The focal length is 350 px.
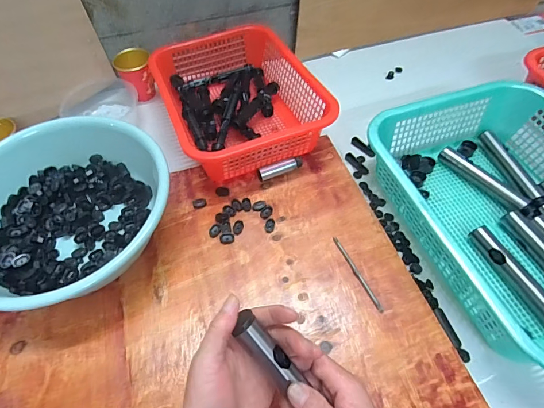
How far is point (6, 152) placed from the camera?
0.479 metres

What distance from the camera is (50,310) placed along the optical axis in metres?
0.441

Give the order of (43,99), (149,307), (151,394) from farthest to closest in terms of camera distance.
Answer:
(43,99) > (149,307) > (151,394)

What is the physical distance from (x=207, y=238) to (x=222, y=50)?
1.355 feet

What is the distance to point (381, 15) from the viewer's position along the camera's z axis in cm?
78.4

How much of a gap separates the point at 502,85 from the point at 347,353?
1.560 feet

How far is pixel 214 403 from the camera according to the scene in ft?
0.872

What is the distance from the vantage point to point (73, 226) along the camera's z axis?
49.8cm

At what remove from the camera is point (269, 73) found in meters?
0.712

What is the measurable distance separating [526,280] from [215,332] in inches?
16.46

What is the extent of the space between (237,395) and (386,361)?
0.213 meters

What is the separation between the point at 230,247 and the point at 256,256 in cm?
4.0

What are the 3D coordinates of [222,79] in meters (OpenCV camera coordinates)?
(-0.105, -0.260, 0.717)

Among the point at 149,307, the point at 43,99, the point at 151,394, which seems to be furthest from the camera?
the point at 43,99

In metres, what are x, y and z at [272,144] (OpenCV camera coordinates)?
(-0.002, -0.091, 0.535)

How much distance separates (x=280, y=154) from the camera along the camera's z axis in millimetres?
570

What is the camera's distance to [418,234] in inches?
20.64

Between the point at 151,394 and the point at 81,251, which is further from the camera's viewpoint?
the point at 81,251

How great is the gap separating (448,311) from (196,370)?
351 mm

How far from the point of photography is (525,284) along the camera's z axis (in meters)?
0.476

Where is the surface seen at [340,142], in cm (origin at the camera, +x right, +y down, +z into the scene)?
(12.1, -11.1, 63.8)

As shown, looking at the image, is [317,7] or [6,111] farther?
[317,7]

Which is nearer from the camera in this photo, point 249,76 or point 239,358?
point 239,358
